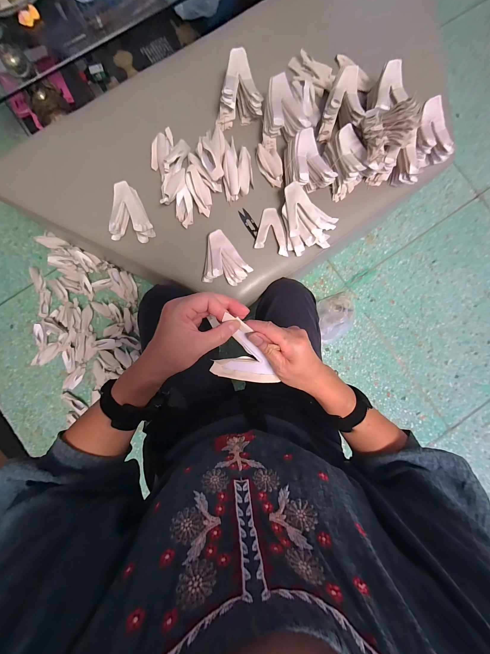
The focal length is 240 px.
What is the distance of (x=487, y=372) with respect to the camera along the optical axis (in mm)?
987

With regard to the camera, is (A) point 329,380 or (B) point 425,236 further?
(B) point 425,236

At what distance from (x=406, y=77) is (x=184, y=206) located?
25.13 inches

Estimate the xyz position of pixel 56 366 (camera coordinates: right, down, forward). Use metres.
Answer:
(-0.674, 0.143, 0.840)

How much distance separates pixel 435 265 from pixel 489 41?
41.69 inches

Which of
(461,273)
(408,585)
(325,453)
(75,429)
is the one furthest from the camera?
(461,273)

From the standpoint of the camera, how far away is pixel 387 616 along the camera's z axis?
159mm

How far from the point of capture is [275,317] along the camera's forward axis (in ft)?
1.748

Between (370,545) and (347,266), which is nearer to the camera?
(370,545)

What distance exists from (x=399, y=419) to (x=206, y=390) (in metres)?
0.881

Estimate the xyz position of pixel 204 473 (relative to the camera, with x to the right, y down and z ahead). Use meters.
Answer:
(-0.045, 0.165, 0.263)

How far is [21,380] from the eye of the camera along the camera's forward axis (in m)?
0.849

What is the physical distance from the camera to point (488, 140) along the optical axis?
105.9 cm

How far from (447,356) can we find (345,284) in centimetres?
52.4

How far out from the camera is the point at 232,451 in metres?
0.315

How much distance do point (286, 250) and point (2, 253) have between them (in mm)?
1064

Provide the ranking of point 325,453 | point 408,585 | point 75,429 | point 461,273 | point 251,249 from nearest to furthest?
point 408,585
point 75,429
point 325,453
point 251,249
point 461,273

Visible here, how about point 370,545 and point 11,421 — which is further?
point 11,421

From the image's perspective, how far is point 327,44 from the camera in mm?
646

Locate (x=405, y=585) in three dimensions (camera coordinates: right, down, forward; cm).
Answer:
(12.3, 19.7, 17.8)

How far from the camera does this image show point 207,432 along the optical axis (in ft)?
1.306

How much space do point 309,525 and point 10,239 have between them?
1.267 meters

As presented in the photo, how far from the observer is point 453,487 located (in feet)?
0.940
